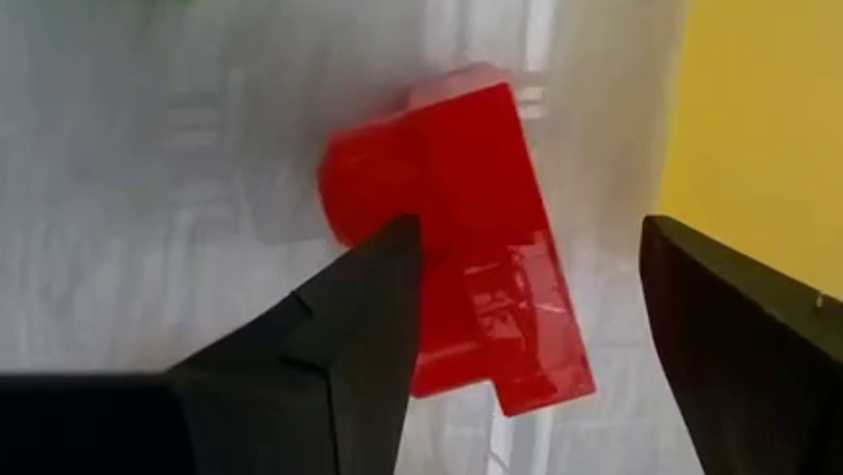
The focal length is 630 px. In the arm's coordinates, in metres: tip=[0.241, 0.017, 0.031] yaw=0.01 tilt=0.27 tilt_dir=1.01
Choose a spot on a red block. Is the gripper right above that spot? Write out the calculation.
Red block: at (436, 165)
Spot straight below the gripper: (517, 240)
Gap right in the picture ≈ -0.015 m
Gap up in the picture ≈ 0.014 m
Picture right, in the arm's axes = (cos(yaw), sin(yaw)) = (cos(0.01), sin(0.01)) = (1.000, 0.010)
Picture up, in the arm's axes = (-sin(yaw), cos(yaw)) = (-0.010, 1.000)
Move = gap right × picture right + gap up × picture up = -0.015 × (1.000, 0.010) + 0.014 × (-0.010, 1.000) = (-0.015, 0.014) m
New position = tip + move = (0.241, 0.017) + (-0.015, 0.014) = (0.226, 0.031) m
Length of the move = √((-0.015)² + 0.014²) = 0.021 m
Lined up (within 0.02 m)? 0.021 ≥ 0.02, so no
